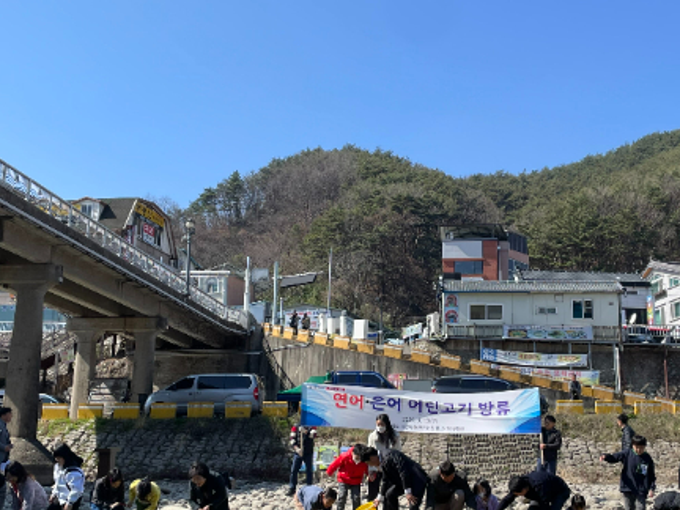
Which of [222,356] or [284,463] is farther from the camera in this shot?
[222,356]

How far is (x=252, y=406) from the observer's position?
2595 cm

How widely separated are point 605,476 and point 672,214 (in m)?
54.7

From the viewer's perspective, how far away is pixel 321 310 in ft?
171

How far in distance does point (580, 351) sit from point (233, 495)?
25.7m

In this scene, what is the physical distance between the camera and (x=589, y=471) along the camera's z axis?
22.2m

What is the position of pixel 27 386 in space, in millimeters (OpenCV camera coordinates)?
(-9280, 3937, 23398)

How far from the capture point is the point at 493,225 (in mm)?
60001

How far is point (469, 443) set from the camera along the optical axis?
2210 centimetres

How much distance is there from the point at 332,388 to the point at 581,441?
942 cm

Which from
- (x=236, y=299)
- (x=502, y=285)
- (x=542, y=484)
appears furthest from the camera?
(x=236, y=299)

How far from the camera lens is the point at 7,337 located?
4942 cm

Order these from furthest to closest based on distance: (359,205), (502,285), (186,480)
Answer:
(359,205)
(502,285)
(186,480)

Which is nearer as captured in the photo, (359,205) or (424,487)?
(424,487)

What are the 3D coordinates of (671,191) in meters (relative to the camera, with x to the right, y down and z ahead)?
(31.89, -6.13, 73.50)

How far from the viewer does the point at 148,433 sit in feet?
82.1

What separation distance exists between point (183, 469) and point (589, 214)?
4937 cm

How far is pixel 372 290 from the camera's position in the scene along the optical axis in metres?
64.5

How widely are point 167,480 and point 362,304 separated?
138 ft

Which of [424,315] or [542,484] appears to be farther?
[424,315]

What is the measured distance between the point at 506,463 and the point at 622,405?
7.55m

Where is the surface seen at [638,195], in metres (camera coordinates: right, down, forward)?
(27.94, -5.51, 71.67)

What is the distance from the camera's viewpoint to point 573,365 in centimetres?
3861
